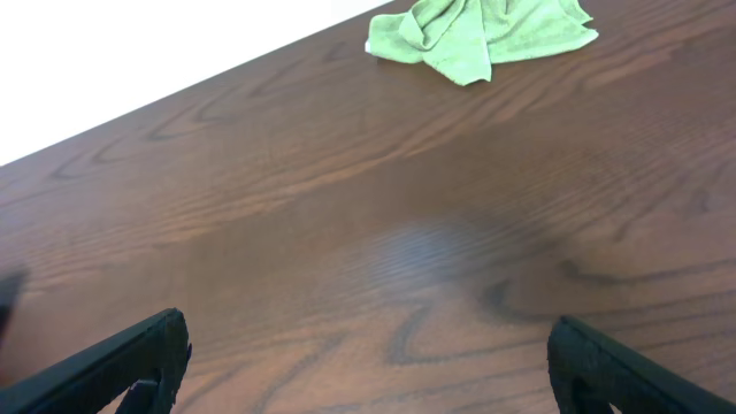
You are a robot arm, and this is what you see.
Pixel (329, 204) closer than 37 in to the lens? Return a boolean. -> true
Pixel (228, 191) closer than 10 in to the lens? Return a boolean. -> false
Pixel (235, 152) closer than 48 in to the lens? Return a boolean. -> true
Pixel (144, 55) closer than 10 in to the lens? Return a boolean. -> false
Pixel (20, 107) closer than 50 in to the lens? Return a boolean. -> true
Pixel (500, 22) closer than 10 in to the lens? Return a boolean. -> false
